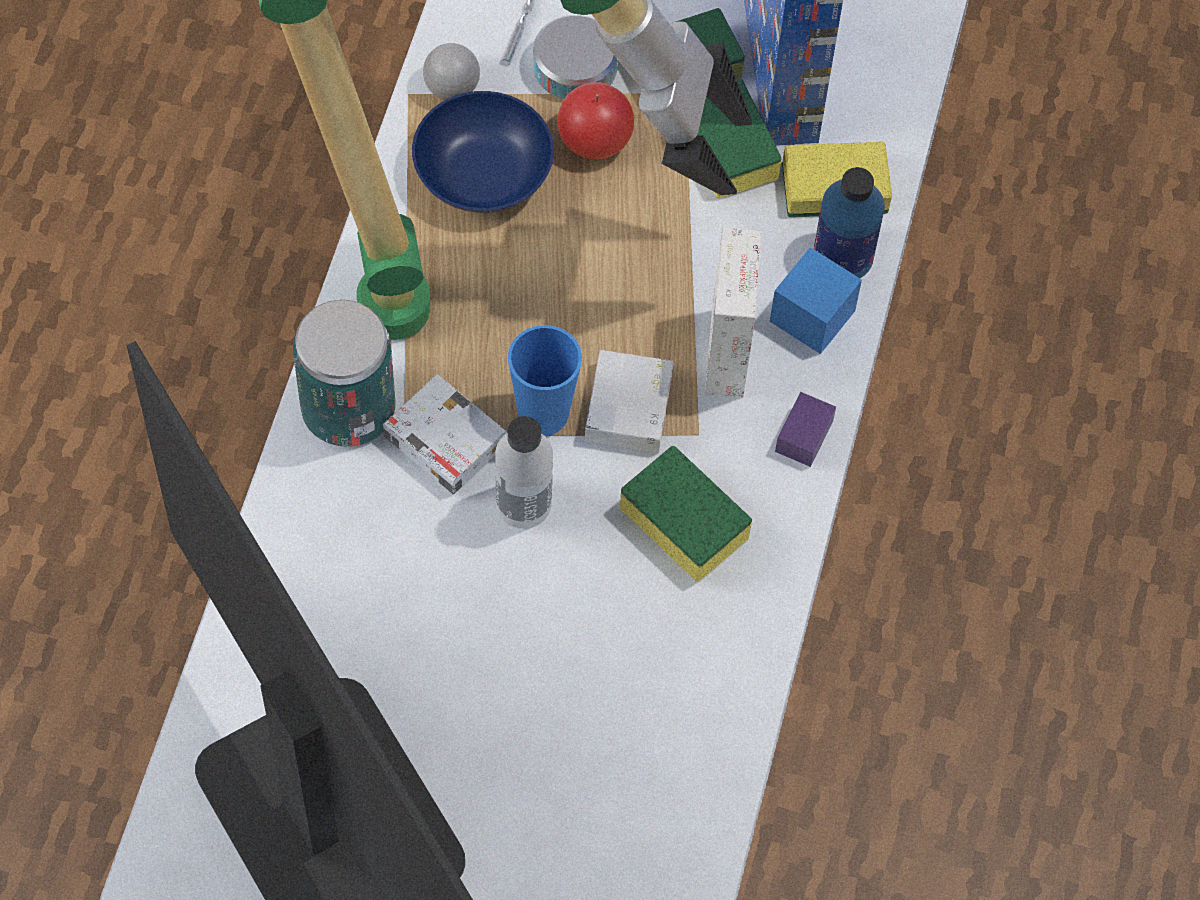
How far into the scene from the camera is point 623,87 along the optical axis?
2.918 metres

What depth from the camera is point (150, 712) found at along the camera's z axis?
3296 millimetres

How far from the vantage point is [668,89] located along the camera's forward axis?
253.2 cm

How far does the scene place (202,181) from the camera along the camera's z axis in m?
3.619

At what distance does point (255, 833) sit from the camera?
2540mm

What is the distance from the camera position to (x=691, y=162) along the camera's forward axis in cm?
256.8

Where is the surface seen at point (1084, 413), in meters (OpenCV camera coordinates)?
(0.582, -0.044, 3.505)

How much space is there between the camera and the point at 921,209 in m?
3.630

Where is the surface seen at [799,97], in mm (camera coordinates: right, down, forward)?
(193, -341, 2818)

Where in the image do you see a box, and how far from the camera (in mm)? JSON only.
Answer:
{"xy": [733, 312], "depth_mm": 2627}

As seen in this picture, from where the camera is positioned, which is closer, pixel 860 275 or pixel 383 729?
pixel 383 729

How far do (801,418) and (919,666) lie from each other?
2.329 feet

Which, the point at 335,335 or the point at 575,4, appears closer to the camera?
the point at 575,4

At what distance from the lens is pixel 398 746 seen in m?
2.581

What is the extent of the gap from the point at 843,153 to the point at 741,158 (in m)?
0.102

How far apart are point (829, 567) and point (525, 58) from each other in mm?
788

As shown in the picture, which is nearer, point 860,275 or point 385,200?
point 385,200

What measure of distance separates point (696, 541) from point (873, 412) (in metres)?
0.892
